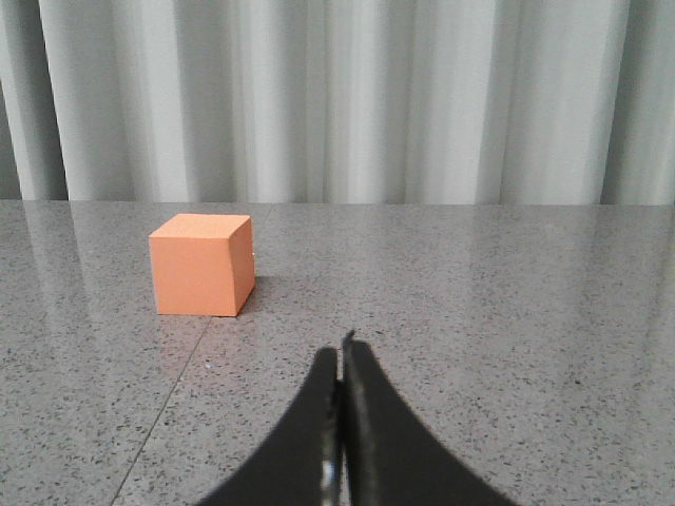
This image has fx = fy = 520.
Would you say point (452, 491) or the orange cube at (201, 265) is farther from the camera? Tell me briefly. Answer: Farther: the orange cube at (201, 265)
What is the depth value of point (146, 116)? No need to be exact. Tell me briefly. Answer: Roughly 68 centimeters from the viewpoint.
How far is point (302, 240) from where the picture was taken? No need to be exact. Tell me briefly. Answer: Around 56 centimeters.
Along the viewing direction, how far away is point (308, 263)? No need to be exact. Answer in a sentence. Answer: That's 49 centimeters.
What is the depth value of point (632, 404)? No need to be exact. Tell me briefly. Answer: Maybe 29 centimeters.
